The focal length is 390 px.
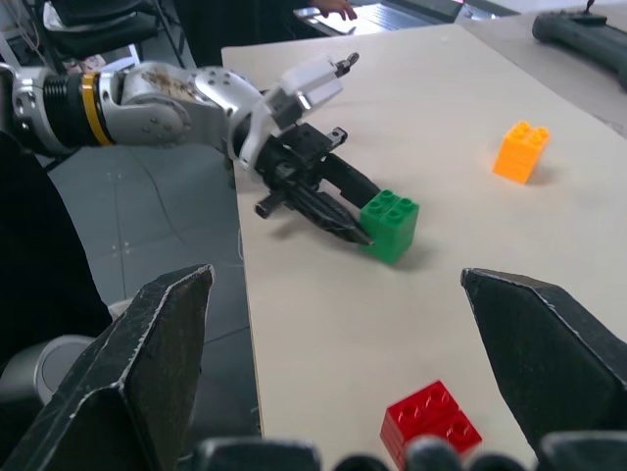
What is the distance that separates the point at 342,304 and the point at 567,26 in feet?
1.82

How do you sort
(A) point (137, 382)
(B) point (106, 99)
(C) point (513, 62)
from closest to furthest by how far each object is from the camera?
(A) point (137, 382) → (B) point (106, 99) → (C) point (513, 62)

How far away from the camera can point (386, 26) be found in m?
1.06

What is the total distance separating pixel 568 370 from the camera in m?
0.07

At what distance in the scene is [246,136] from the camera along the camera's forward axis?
1.010 feet

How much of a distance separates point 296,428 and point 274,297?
0.09 m

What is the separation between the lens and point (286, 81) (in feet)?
0.84

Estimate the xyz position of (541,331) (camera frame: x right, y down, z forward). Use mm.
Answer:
(43, 18, 72)

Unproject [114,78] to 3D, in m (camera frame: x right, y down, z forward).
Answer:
(-0.155, -0.125, 0.303)

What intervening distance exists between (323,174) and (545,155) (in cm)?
22.7

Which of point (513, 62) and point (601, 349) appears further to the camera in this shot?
point (513, 62)

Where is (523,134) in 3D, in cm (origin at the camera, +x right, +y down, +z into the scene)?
(18.4, -8.7, 33.2)

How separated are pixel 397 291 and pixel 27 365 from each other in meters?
0.34

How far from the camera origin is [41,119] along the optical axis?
0.30 m

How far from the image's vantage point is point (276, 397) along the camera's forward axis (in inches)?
8.66

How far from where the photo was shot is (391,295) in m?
0.27

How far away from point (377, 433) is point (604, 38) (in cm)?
59.2

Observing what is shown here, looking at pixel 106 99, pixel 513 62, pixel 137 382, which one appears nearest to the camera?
pixel 137 382

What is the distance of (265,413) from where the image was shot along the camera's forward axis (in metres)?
0.21

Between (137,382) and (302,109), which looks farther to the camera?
(302,109)

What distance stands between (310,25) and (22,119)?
1.05m

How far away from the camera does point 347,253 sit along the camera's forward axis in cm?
29.5

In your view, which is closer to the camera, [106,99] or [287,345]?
[287,345]
